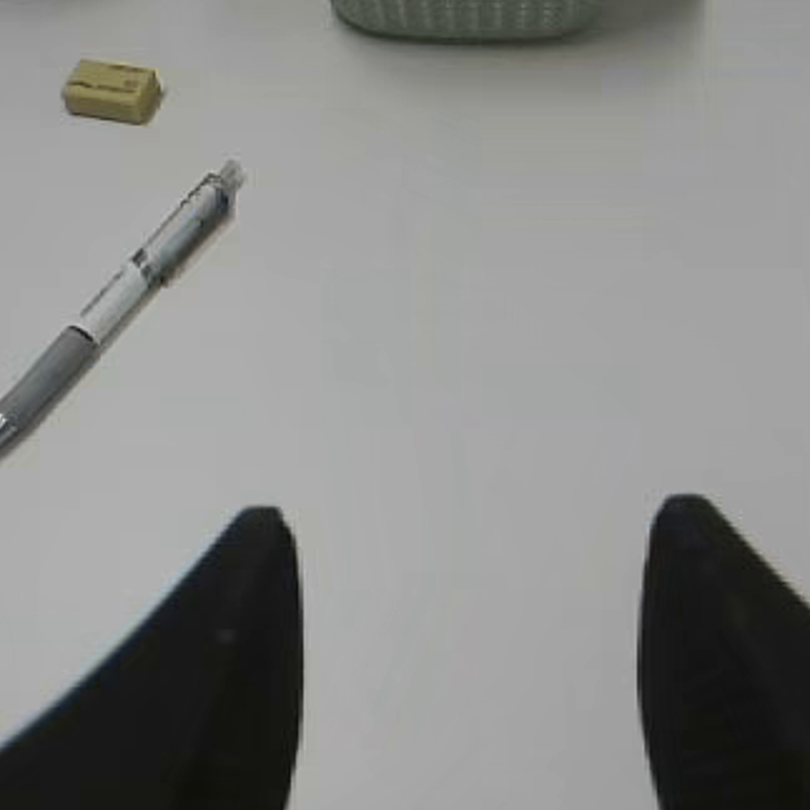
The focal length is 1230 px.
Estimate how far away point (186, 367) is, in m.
0.418
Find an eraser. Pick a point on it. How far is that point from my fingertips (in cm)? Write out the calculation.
Where the fingertips would meet: at (475, 600), depth ≈ 12.1 cm
Eraser: at (106, 89), depth ≈ 49.0 cm
Forward = object depth − fingertip depth = 49.0 − 12.1 = 36.9 cm
Right of the fingertips ≈ -15.0 cm
Down from the fingertips ≈ -12.6 cm
Straight-line distance = √(forward² + right² + down²) = √(36.9² + (-15.0)² + (-12.6)²) = 41.8 cm
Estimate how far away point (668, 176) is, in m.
0.469
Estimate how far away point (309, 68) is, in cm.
51.1
